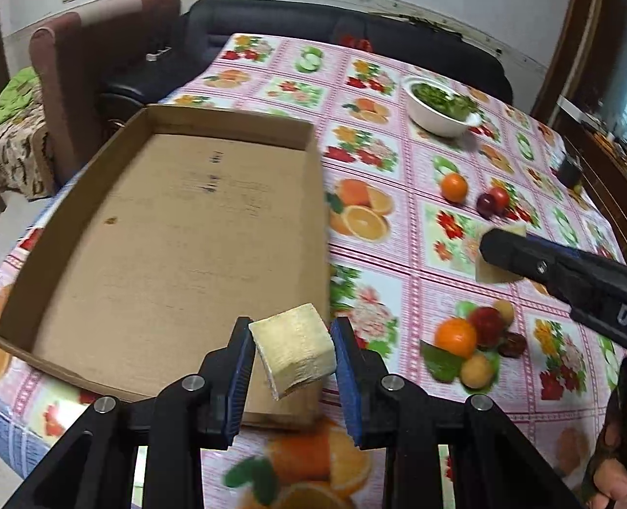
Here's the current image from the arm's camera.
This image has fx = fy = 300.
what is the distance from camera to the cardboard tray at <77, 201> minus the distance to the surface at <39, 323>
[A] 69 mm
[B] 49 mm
B

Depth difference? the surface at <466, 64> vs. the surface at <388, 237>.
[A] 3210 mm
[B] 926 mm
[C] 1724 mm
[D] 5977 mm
B

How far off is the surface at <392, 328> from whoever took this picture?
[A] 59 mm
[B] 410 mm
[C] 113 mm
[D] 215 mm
D

